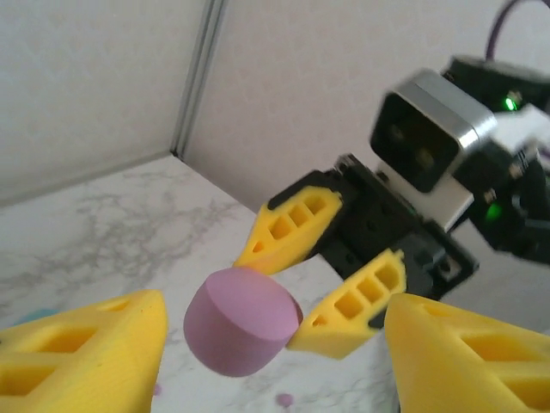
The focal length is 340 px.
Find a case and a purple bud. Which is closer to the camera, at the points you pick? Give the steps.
Case: pixel (241, 332), depth ~ 11.5 cm
Purple bud: pixel (284, 399), depth ~ 48.1 cm
Comparison: 11.5 < 48.1
Closer to the camera: case
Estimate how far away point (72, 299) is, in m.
0.479
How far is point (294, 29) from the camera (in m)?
0.696
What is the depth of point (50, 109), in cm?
56.6
